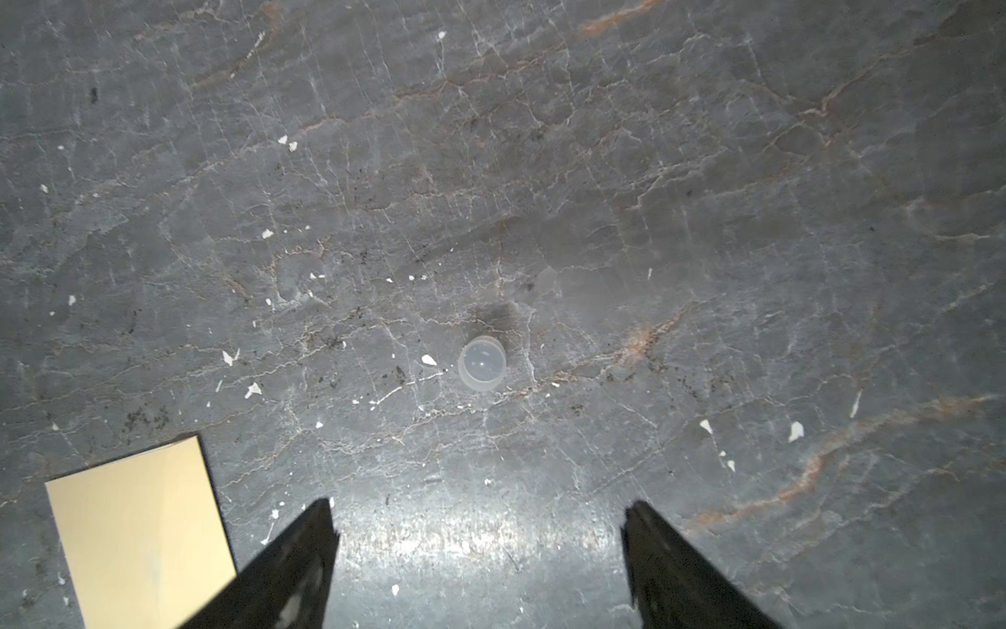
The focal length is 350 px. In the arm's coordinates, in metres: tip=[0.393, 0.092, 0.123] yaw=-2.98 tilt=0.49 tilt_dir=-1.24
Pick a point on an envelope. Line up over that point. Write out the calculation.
Envelope: at (134, 509)
Spot straight below the gripper: (493, 409)
Error right in the picture: about -0.228 m
Error up in the picture: about -0.064 m
Picture right, in the arm's axes = (cos(yaw), sin(yaw)) = (cos(-2.98), sin(-2.98)) = (-0.987, -0.161)
Picture up, in the arm's axes = (-sin(yaw), cos(yaw)) = (0.161, -0.987)
Move = error right * picture right + error up * picture up = -0.228 * (-0.987, -0.161) + (-0.064) * (0.161, -0.987) = (0.215, 0.100) m
Goal = tip + move = (0.393, 0.092) + (0.215, 0.100) = (0.608, 0.192) m
Length of the move = sqrt(0.215^2 + 0.100^2) = 0.237 m
Lined up before moving (within 0.02 m)? 0.237 >= 0.02, so no
